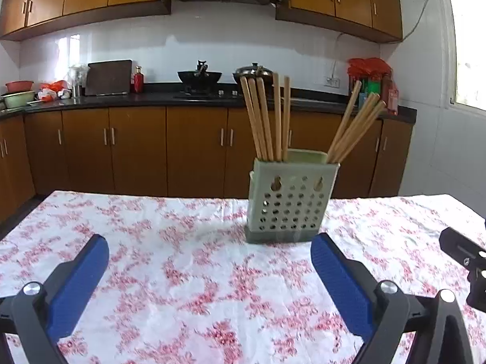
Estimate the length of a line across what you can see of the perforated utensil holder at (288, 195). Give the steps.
True size ≈ 15.0 cm
Opposite edges: (287, 242), (297, 149)
Size in the image = √((297 − 287)² + (242 − 149)²) = 94 px
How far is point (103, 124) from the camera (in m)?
1.44
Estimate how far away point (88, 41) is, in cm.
174.7
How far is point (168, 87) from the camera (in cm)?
188.7
